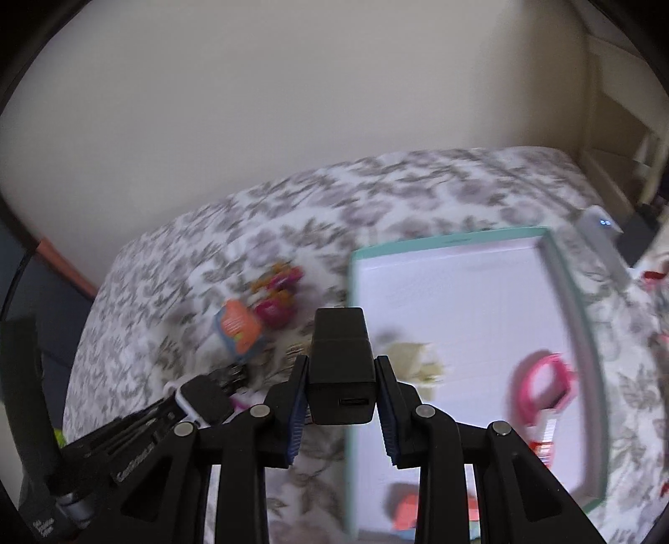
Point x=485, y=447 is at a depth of 6.1cm.
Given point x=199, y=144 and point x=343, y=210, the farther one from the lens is point x=199, y=144.
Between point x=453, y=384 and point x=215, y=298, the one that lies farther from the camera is point x=215, y=298.
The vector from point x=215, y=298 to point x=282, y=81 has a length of 37.5cm.
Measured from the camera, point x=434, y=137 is 37.4cm away.
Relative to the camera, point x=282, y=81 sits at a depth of 31.5cm.
